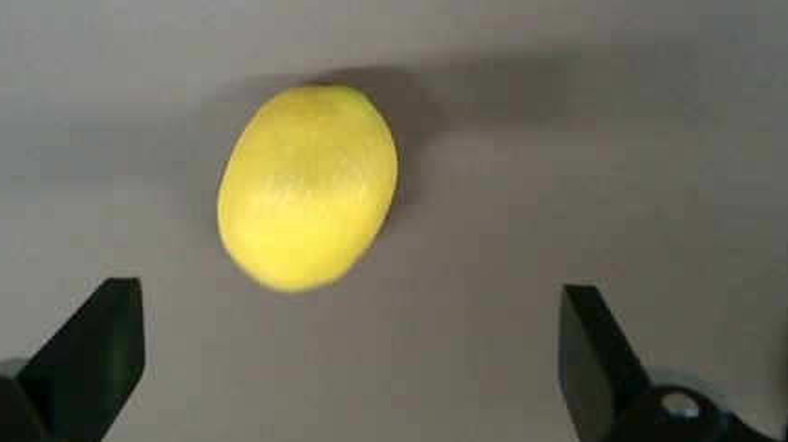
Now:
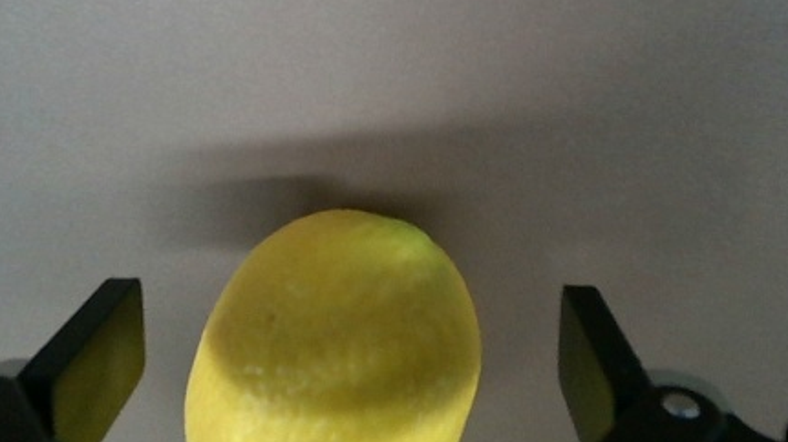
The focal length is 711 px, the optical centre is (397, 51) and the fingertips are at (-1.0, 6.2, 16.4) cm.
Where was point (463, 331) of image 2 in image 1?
[384, 145]
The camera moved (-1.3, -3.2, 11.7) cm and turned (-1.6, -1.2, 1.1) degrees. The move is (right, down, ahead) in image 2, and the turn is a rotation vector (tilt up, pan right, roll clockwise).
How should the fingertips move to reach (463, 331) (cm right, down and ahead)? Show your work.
Same point in image 1: (384, 145)
Lens distortion: small
Corrected for the turn = (384, 145) rotated by (1.6, 1.2, -1.1) degrees = (401, 125)
Disparity in y = 125 − 331 = -206 px
Pixels from centre = 125 − 51 = 74 px
Depth = (focal length × move down − pixels from centre × move ahead) ÷ disparity = (711 × (-3.2) − 74 × 11.7) ÷ (-206) = (-2275.2 − 865.8) ÷ (-206) = -3141 ÷ (-206) = 15.2 cm
Right of the camera = (x − centre x) × depth ÷ focal length = (463 − 397) × 15.2 ÷ 711 = 1.4 cm
Down from the camera = (y − centre y) × depth ÷ focal length = (331 − 51) × 15.2 ÷ 711 = 6.0 cm
Offset = (right, down, depth) − fingertips = (1.4, 6.0, 15.2) − (-1.0, 6.2, 16.4) = (2.4, -0.2, -1.2) cm
If I closed now, would that point be between the fingertips? maybe
